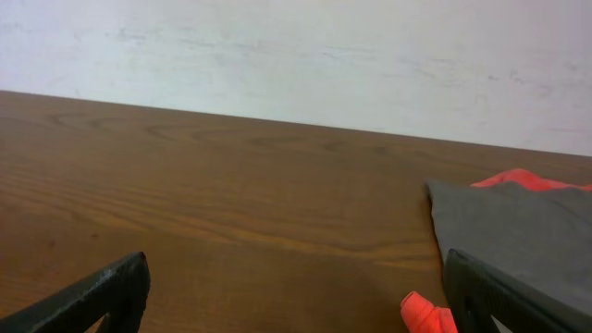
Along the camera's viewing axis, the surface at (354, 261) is 31.1 centimeters out.
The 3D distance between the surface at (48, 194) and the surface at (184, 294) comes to 24.5 centimeters.
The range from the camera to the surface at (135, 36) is 57.1 centimeters.
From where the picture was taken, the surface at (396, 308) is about 26.6 centimeters away.
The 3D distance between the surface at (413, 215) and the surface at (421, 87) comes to 27.8 centimeters.
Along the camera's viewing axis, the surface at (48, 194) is 37.0 centimeters out.
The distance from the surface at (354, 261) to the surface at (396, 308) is 6.0 centimeters.
